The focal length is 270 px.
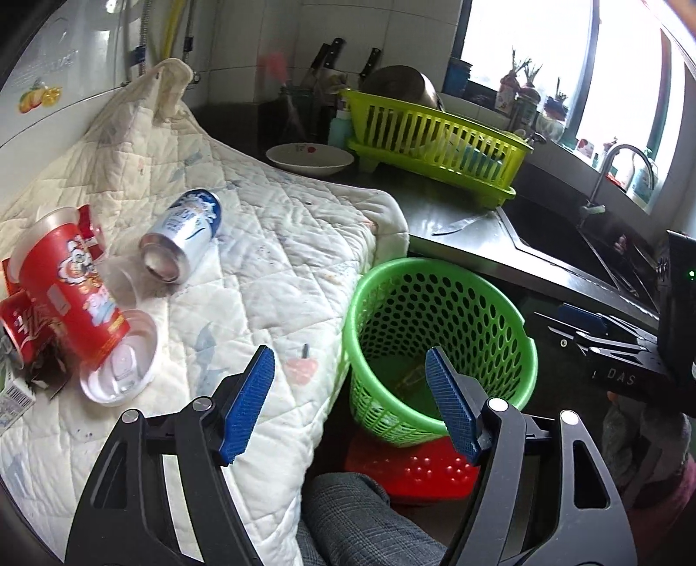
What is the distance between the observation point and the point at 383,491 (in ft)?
0.932

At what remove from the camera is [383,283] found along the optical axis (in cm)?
37.8

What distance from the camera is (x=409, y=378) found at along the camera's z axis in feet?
1.635

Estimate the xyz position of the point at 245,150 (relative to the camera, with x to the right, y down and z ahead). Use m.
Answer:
(-0.274, -0.342, 0.604)

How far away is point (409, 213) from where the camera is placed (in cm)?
44.4

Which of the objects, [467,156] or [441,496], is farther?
[467,156]

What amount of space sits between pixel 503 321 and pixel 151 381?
451mm

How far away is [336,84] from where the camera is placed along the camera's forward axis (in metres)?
0.646

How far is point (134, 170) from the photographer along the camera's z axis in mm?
311

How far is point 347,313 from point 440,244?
0.194 meters

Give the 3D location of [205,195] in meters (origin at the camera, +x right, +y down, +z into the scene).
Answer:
(-0.165, -0.098, 0.263)

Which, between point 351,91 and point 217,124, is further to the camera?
point 217,124

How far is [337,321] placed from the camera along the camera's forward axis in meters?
0.255

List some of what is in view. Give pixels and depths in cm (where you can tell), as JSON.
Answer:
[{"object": "quilted cloth", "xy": [261, 270], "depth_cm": 27.3}, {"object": "red tub", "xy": [70, 288]}, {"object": "clear lid", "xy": [120, 370]}, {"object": "blue-and-silver can", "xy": [183, 235], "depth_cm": 21.5}]

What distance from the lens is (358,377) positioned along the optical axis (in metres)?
0.252

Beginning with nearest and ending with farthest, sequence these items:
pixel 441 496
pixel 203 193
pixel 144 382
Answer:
pixel 144 382 → pixel 203 193 → pixel 441 496

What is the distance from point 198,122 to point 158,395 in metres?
0.724

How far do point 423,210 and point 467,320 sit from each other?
212 millimetres
